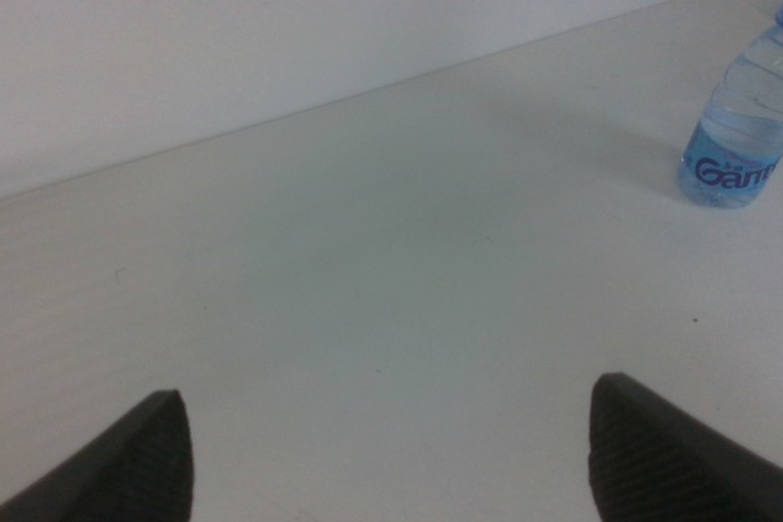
The forward offset of the bottle from the gripper's fingertips along the tool axis is 14 inches.
Compared with the fingertips, the bottle sits off to the side by 10 inches to the right.
